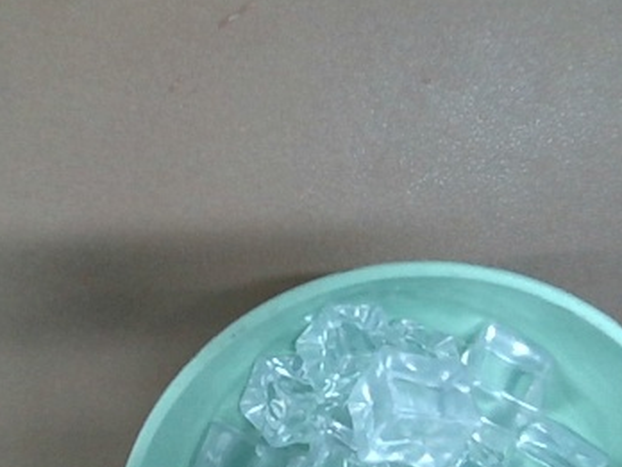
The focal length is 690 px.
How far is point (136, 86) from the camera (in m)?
0.19
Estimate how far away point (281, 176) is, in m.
0.19
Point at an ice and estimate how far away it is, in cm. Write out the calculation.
Position in the image: (410, 405)
Edges: (349, 401), (476, 422)
Size in pixels = √((476 - 349)² + (422 - 401)²) = 129 px
Real size ≈ 3.3 cm
Depth = focal length · real size / size in pixels = 690 · 3.3 / 129 = 17.7 cm
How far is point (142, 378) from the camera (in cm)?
19.9
